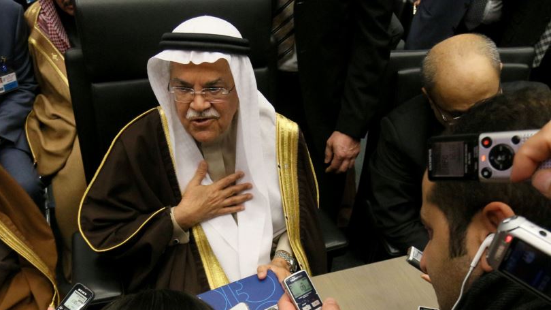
Question: Work out which of the man wearing eyeglasses near x=205, y=176 and the white headphone cord is closer to the camera.
Answer: The white headphone cord is in front.

Question: checking depth order, pixel x=383, y=217 or pixel x=179, y=70 nearer the camera?
Answer: That's pixel x=179, y=70.

Question: how far pixel x=179, y=70 from the man wearing eyeglasses near x=205, y=176
(Unit: m)
Answer: 0.26 metres

Question: Tell me the distance between the camera and pixel x=96, y=139. (Unit: m)
Answer: I'd estimate 1.65 metres.

Question: depth of pixel x=177, y=269
(Unit: m)
Answer: Estimated at 1.45 metres.

